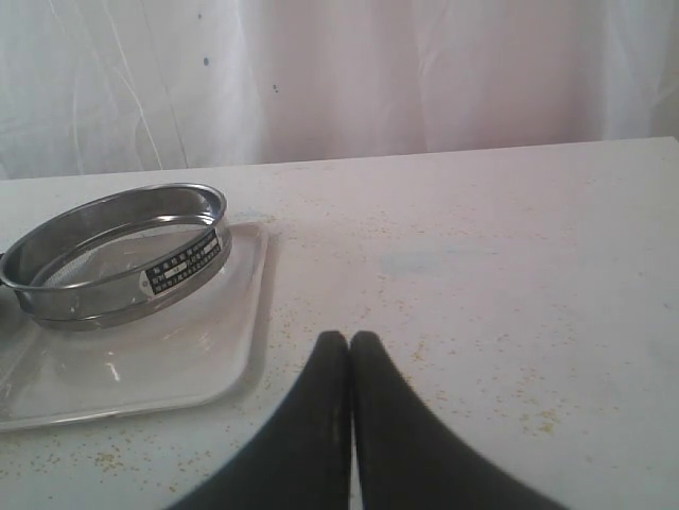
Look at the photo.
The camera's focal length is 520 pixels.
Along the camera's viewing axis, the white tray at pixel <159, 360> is 41.5 centimeters out.
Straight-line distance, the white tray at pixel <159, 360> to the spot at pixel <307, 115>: 47.1 centimeters.
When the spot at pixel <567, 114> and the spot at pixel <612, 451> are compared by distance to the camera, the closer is the spot at pixel <612, 451>.
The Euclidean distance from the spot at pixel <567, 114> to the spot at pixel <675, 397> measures 49.6 centimeters.
